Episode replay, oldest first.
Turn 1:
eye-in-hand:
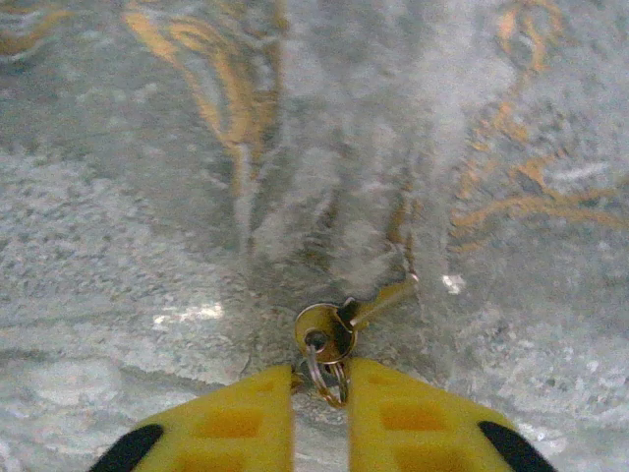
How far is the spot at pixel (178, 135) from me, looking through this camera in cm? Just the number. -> 7.0
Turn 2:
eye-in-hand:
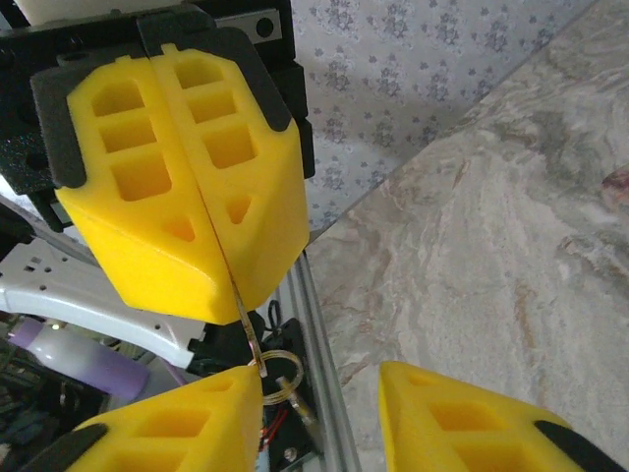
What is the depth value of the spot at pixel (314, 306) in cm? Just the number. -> 55.5
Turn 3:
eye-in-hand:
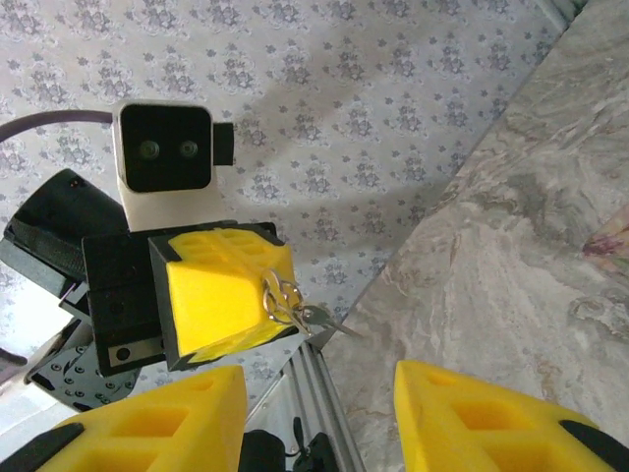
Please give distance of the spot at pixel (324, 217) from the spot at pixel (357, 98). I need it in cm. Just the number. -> 20.0
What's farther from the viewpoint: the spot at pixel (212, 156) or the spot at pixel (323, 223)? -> spot at pixel (323, 223)
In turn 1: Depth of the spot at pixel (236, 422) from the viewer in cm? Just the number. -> 7.3
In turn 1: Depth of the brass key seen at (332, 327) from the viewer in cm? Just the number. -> 8.7
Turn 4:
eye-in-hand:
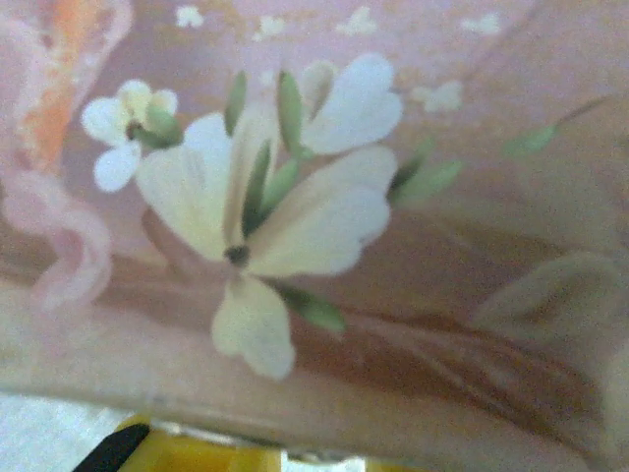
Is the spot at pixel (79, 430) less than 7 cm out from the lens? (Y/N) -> N
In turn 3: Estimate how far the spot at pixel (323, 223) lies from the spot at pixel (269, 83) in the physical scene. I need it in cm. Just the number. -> 24.3
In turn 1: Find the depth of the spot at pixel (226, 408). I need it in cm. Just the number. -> 7.2
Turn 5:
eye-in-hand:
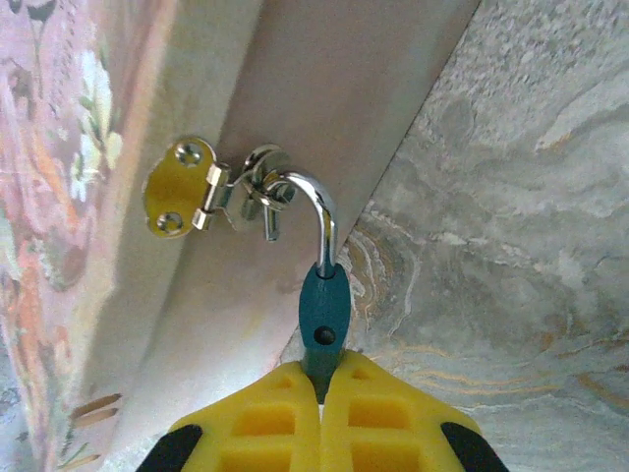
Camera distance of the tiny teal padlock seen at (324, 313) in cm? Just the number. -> 8.4
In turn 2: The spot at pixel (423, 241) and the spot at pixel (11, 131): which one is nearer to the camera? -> spot at pixel (11, 131)
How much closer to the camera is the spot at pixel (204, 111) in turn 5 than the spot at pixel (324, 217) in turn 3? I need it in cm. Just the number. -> 59.2
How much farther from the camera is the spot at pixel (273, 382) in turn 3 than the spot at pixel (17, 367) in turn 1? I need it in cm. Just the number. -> 63.0
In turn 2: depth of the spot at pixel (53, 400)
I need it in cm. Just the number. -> 255.7
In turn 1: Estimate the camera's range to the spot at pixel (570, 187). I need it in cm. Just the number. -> 7.3
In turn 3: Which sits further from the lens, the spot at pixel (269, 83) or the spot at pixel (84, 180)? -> spot at pixel (269, 83)
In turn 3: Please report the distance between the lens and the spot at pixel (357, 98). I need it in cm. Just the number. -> 61.7
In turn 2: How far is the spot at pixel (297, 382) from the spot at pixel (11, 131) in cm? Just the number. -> 40.6
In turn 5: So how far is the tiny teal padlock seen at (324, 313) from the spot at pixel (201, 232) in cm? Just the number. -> 3.3
